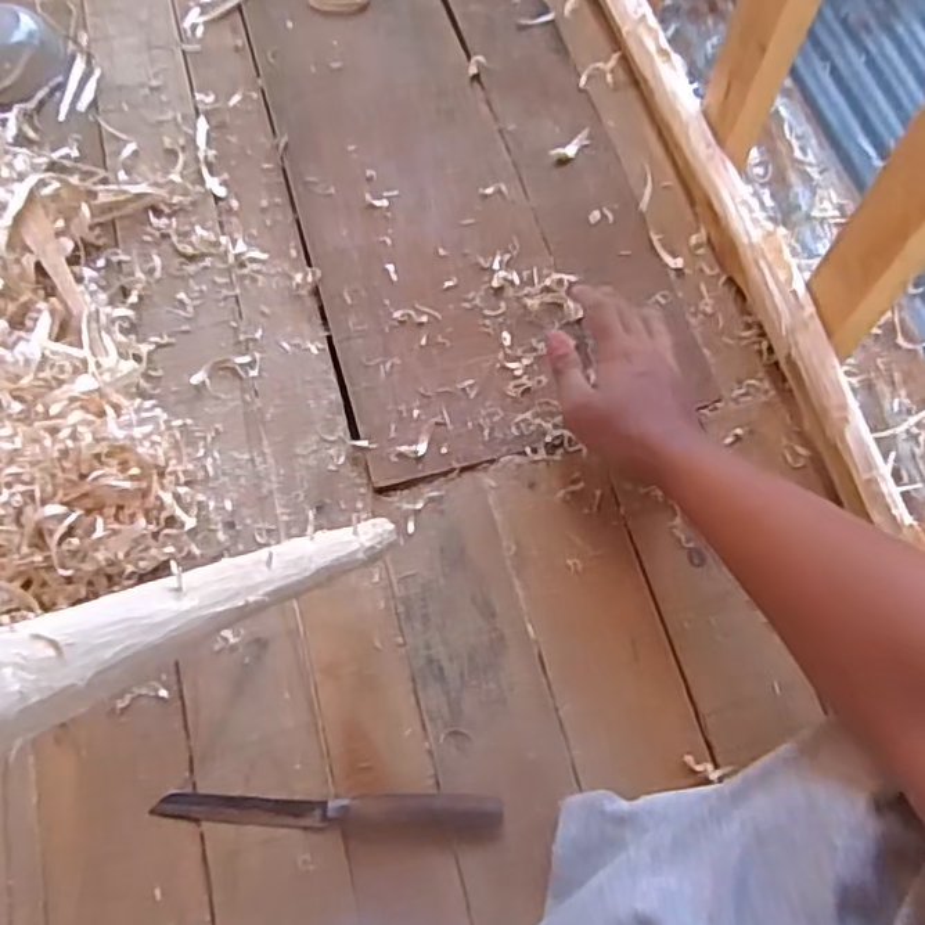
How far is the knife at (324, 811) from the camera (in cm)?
51.6
